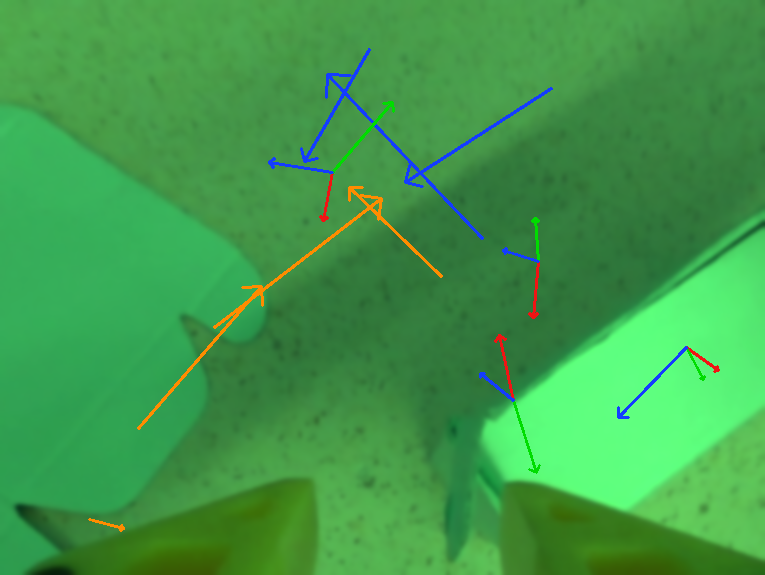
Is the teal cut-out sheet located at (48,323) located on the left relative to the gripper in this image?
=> yes
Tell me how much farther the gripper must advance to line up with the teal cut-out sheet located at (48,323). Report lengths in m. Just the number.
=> 0.169
